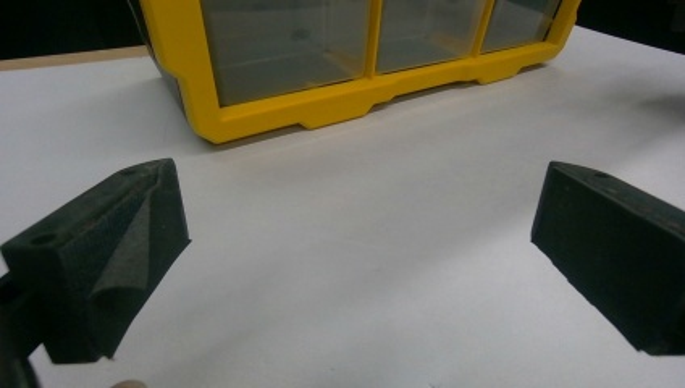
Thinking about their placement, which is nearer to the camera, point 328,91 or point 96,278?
point 96,278

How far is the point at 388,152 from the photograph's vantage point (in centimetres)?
24.3

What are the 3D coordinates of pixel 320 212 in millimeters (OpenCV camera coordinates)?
(-12, 10, 193)

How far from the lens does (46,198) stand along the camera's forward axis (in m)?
0.189

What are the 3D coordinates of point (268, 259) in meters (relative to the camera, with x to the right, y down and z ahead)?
(-0.035, 0.031, 0.167)

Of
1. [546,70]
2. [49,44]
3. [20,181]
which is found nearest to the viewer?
[20,181]

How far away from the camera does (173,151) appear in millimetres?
229

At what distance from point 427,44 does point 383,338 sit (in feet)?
0.788

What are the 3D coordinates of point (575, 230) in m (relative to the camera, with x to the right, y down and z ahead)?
(0.053, 0.008, 0.079)

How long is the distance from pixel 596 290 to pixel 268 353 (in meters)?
0.108

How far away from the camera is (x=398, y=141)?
0.256 meters

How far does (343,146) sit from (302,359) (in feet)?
0.494

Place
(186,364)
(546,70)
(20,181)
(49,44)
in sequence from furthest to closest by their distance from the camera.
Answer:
(49,44), (546,70), (20,181), (186,364)

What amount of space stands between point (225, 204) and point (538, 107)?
28.2 centimetres

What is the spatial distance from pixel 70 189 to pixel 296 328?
155 mm

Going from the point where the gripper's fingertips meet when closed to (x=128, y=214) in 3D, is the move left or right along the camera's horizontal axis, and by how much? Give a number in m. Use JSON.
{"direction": "left", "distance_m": 0.046}

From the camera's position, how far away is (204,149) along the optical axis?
23.3 cm

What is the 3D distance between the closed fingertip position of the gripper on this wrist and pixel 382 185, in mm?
109

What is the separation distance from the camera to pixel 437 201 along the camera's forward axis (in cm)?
20.6

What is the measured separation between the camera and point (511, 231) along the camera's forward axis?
0.623 feet

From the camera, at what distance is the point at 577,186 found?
0.077 meters

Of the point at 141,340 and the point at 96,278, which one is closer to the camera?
the point at 96,278

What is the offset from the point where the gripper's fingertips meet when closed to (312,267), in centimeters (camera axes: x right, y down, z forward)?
(-1.9, 3.9, 5.7)

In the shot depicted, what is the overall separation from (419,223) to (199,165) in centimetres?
13.8

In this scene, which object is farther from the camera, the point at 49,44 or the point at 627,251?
the point at 49,44

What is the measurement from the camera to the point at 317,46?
234 millimetres

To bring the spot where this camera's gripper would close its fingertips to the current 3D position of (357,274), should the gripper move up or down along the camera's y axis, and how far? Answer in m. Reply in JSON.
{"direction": "down", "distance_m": 0.042}
